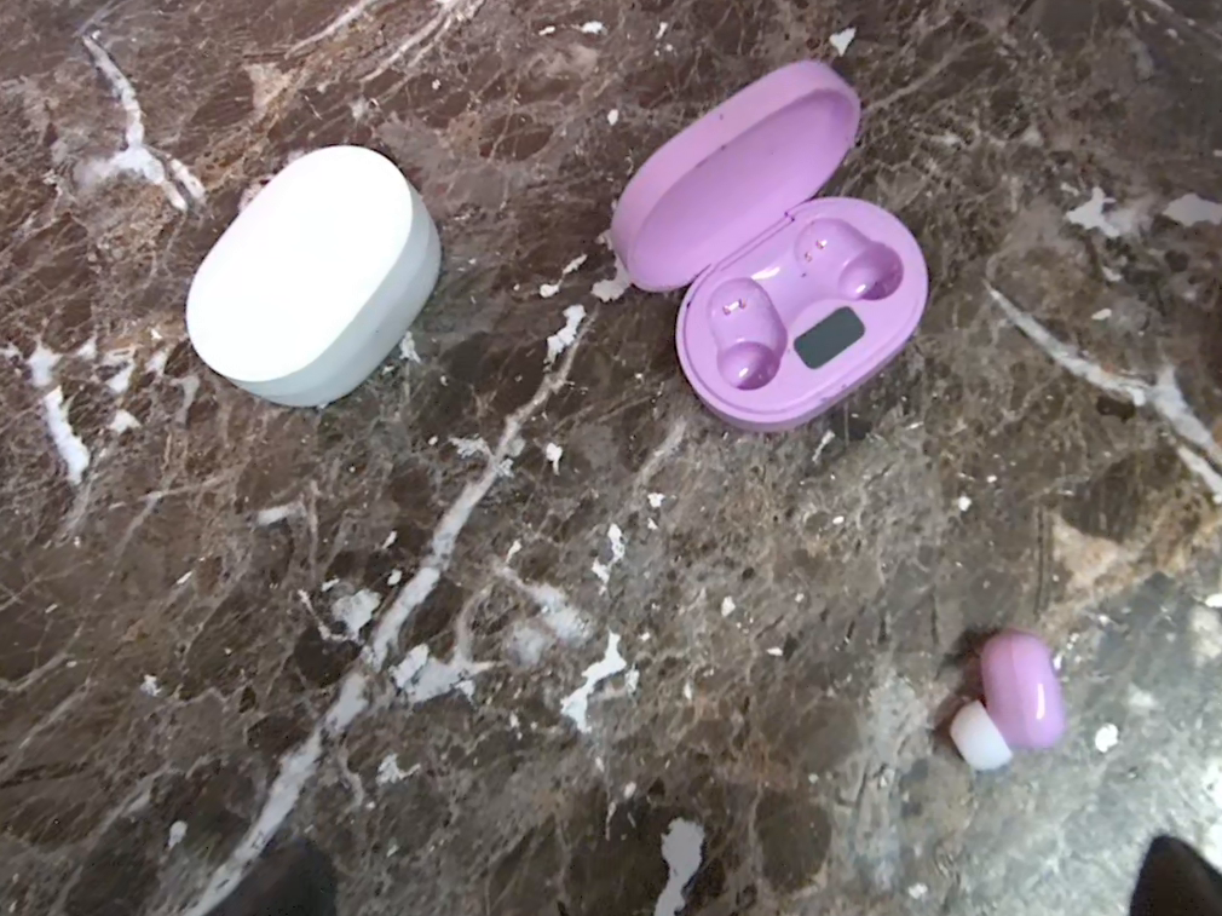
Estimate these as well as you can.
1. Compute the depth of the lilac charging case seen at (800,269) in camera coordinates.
18.6 cm.
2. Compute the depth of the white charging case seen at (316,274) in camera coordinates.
18.5 cm.
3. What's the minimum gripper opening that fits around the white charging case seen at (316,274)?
5.7 cm.
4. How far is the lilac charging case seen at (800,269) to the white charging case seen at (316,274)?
10.9 cm.
